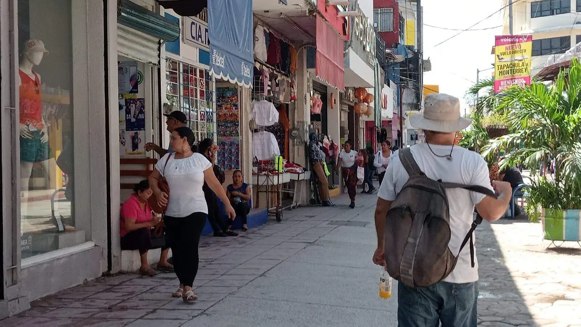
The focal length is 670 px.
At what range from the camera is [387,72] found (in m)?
37.9

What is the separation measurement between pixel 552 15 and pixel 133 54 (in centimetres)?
4909

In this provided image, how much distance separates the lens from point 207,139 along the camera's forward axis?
941 cm

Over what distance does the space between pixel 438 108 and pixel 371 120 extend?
108ft

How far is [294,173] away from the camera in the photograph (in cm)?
1507

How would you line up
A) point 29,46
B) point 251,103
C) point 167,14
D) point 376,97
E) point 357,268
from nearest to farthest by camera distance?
point 29,46
point 357,268
point 167,14
point 251,103
point 376,97

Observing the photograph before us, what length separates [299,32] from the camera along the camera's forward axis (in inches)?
587

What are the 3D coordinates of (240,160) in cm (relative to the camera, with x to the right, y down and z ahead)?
(-96, -6, 1291)

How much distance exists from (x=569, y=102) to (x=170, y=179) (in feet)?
21.4

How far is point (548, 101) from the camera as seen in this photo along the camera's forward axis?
32.2ft

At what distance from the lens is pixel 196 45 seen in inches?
420

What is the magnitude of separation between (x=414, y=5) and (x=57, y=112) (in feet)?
169

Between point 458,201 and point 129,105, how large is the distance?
20.8 feet

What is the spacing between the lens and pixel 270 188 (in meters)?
13.9

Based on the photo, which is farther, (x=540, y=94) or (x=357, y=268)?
(x=540, y=94)

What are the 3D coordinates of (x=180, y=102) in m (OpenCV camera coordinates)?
(-1.67, -0.92, 10.16)

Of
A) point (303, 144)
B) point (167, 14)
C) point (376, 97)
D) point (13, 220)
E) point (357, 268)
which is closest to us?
point (13, 220)

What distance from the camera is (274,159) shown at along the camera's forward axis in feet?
45.1

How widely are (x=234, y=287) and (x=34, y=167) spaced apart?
7.40 ft

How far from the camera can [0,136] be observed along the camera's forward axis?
527 cm

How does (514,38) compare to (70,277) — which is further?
(514,38)

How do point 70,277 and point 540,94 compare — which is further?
point 540,94

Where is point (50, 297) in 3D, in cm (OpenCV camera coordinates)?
(-221, 123, 618)
